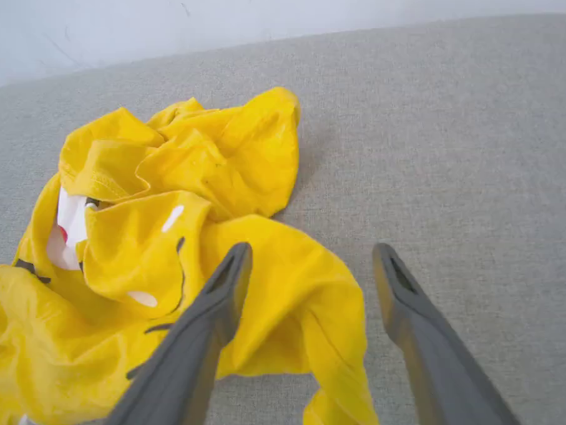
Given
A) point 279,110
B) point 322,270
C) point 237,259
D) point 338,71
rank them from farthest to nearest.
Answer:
point 338,71
point 279,110
point 322,270
point 237,259

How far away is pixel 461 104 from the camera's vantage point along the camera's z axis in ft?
0.823

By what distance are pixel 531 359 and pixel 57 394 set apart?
0.847 feet

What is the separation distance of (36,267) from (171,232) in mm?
122

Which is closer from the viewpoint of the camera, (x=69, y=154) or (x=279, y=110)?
(x=279, y=110)

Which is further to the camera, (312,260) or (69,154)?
(69,154)

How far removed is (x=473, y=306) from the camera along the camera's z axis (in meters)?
0.173

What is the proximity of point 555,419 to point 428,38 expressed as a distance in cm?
34.2

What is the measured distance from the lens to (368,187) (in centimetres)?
22.4

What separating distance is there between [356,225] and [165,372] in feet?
0.543

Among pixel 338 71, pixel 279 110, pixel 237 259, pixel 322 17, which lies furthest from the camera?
pixel 322 17

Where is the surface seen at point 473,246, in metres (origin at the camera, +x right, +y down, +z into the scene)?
(0.123, 0.022, 0.188)

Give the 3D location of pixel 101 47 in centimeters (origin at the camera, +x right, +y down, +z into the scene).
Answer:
(-32.2, -29.4, 56.7)

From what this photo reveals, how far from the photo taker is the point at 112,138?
24.4 cm

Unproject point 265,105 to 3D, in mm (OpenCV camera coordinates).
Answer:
(-12, -73, 211)

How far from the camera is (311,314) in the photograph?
12.6 cm

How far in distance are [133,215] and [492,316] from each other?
21.4 centimetres

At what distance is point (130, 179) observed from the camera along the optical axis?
0.214m

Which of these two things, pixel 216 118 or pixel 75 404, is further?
pixel 216 118

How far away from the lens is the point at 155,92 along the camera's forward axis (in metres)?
0.346

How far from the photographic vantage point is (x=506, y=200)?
199mm

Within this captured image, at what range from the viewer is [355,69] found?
11.97 inches

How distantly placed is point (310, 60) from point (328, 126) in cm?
10.9
